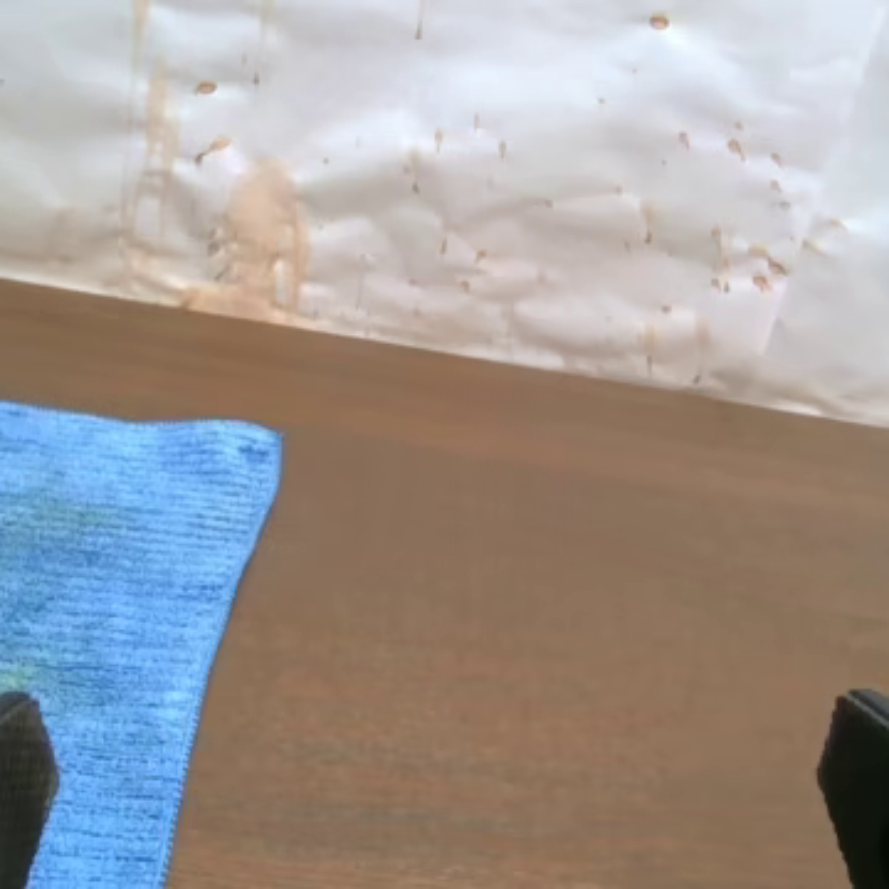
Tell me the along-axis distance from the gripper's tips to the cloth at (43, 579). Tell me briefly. Close to 193 mm.
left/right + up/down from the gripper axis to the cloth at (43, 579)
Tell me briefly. Go 170 mm left and 125 mm down.
